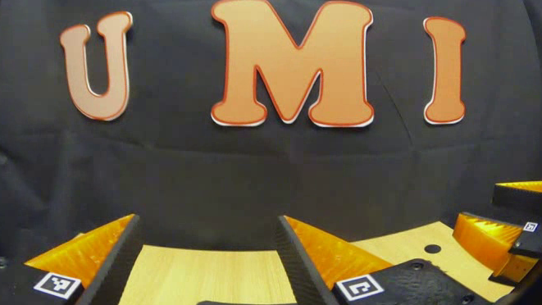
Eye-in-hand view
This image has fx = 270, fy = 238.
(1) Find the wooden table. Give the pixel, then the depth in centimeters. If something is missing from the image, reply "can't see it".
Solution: column 170, row 284, 50 cm
